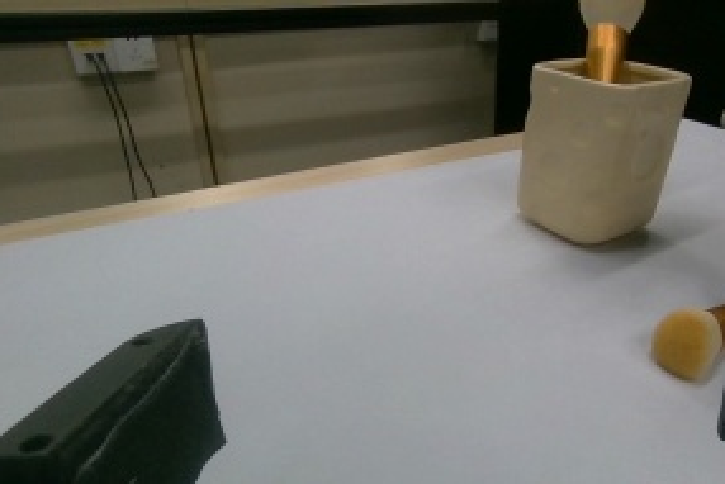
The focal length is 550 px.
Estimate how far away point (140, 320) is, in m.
0.30
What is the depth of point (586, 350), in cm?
28.5
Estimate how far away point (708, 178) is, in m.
0.50
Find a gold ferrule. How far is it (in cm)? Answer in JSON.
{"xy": [604, 51], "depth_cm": 37.2}
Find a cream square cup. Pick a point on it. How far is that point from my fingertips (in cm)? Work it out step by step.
Where the fingertips would meet: at (460, 341), depth ≈ 11.4 cm
Cream square cup: at (602, 125), depth ≈ 33.1 cm
Ahead = object depth - fingertip depth = 33.1 - 11.4 = 21.7 cm
Right of the fingertips ≈ 10.4 cm
Down from the fingertips ≈ -11.6 cm
Straight-line distance = sqrt(ahead^2 + right^2 + down^2) = sqrt(21.7^2 + 10.4^2 + (-11.6)^2) = 26.7 cm
